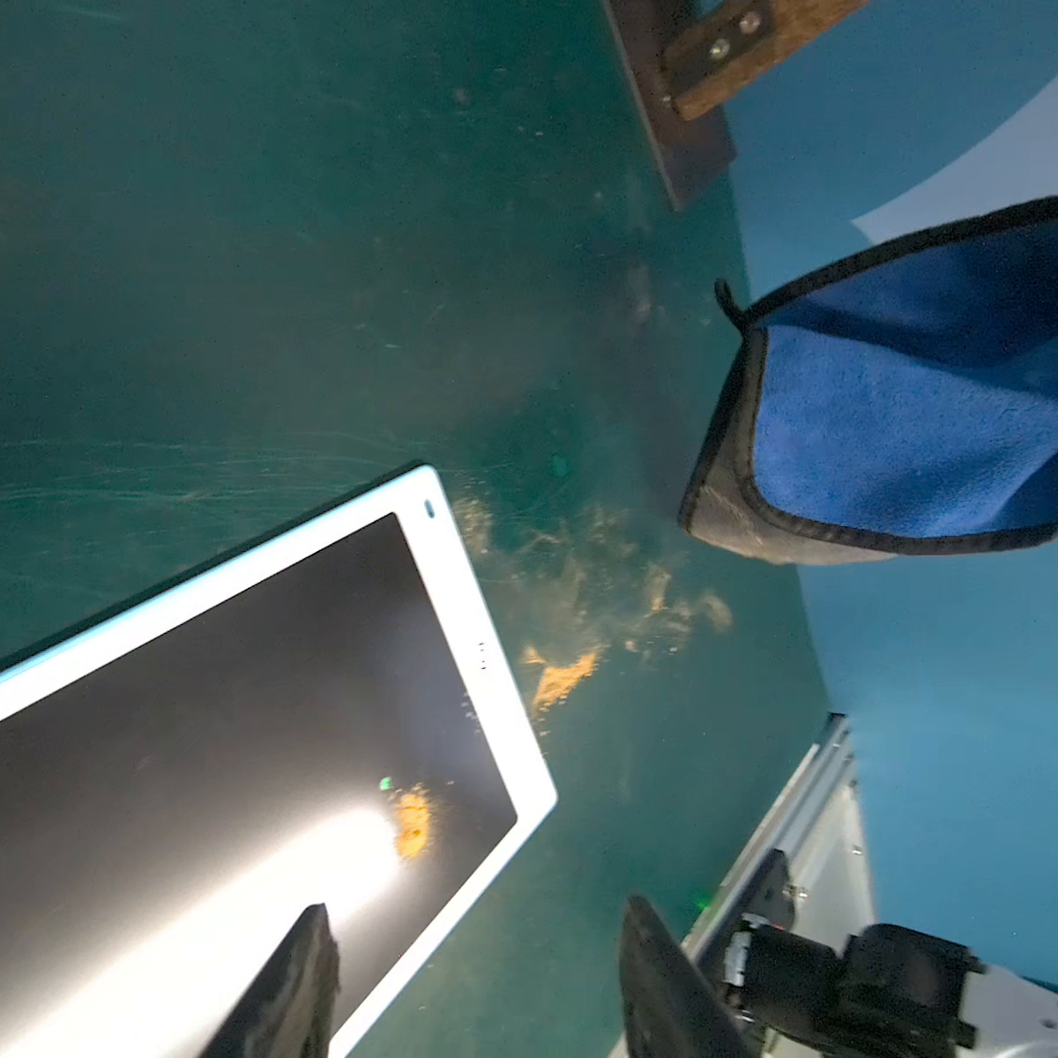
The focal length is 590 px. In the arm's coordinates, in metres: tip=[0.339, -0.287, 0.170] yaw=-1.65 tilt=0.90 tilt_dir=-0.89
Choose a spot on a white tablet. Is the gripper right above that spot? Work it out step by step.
White tablet: at (31, 879)
Going straight down, the gripper lands at: (183, 756)
Error right in the picture ≈ -0.041 m
Error up in the picture ≈ -0.028 m
Picture right, in the arm's axes = (cos(yaw), sin(yaw)) = (cos(-1.65), sin(-1.65)) = (-0.079, -0.997)
Picture up, in the arm's axes = (-sin(yaw), cos(yaw)) = (0.997, -0.079)
Move = error right · picture right + error up · picture up = -0.041 · (-0.079, -0.997) + (-0.028) · (0.997, -0.079) = (-0.025, 0.043) m
Goal = tip + move = (0.339, -0.287) + (-0.025, 0.043) = (0.314, -0.244) m
Length of the move = √((-0.025)² + 0.043²) = 0.050 m
Lined up (within 0.02 m)? 0.050 ≥ 0.02, so no
